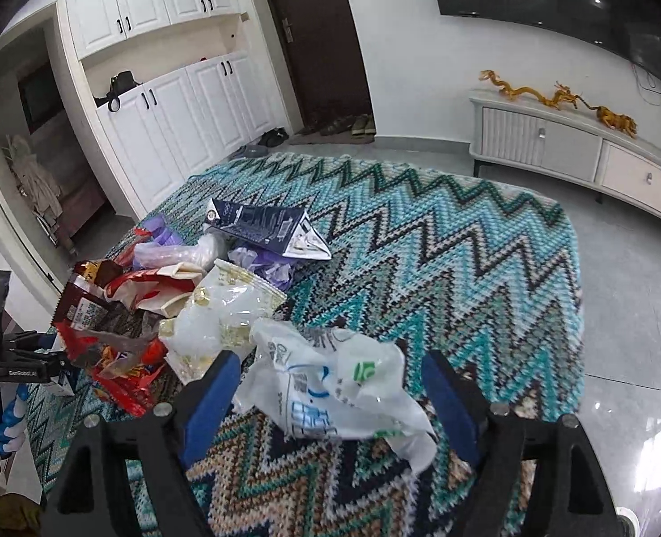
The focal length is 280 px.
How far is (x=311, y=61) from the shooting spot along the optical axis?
1870mm

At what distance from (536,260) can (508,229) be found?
41 millimetres

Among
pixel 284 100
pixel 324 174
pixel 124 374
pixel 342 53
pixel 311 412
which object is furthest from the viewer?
pixel 284 100

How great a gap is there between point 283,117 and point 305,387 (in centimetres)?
255.5

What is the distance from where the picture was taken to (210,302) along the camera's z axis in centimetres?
17.0

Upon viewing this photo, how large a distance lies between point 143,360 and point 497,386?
0.21 meters

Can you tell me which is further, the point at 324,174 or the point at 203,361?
the point at 324,174

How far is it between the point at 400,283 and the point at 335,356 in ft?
0.31

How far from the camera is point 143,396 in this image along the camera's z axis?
0.436 ft

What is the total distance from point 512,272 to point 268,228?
0.19 metres

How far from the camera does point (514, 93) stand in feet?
2.73

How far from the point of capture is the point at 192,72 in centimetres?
141.3

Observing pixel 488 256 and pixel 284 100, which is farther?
pixel 284 100

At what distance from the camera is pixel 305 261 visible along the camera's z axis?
22.6 cm

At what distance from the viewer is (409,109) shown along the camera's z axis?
1.32m

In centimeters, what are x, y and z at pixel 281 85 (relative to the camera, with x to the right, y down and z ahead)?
(-43.1, -162.0, 201.2)

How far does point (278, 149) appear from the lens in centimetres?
205.4

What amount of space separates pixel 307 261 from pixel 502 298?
0.15 meters

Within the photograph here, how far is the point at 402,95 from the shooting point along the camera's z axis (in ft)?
4.16

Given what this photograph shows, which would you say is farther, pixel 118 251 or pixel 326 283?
pixel 118 251

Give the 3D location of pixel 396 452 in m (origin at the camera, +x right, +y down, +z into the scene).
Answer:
(0.033, 0.090, 0.110)

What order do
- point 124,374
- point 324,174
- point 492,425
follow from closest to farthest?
1. point 492,425
2. point 124,374
3. point 324,174

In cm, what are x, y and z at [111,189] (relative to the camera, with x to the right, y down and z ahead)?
(-161.5, -60.4, 149.1)
